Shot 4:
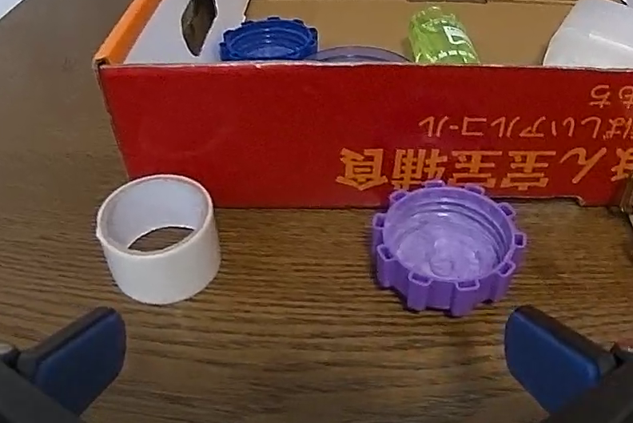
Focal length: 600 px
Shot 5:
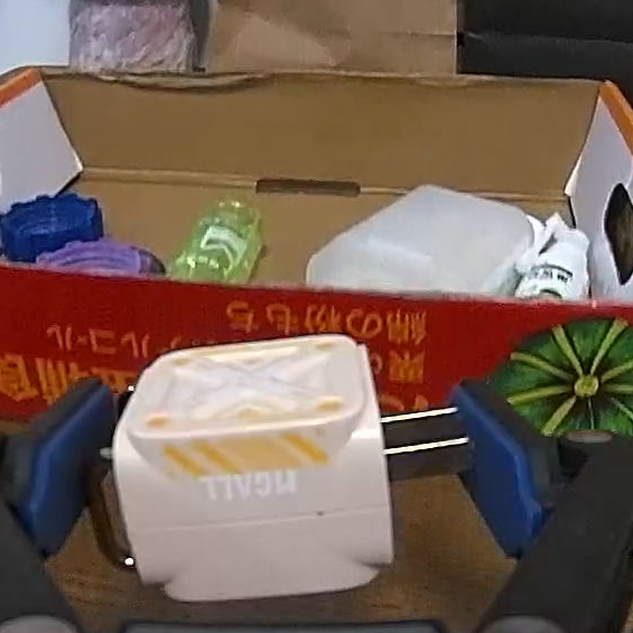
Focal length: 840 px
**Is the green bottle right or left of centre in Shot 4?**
right

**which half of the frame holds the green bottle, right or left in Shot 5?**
left

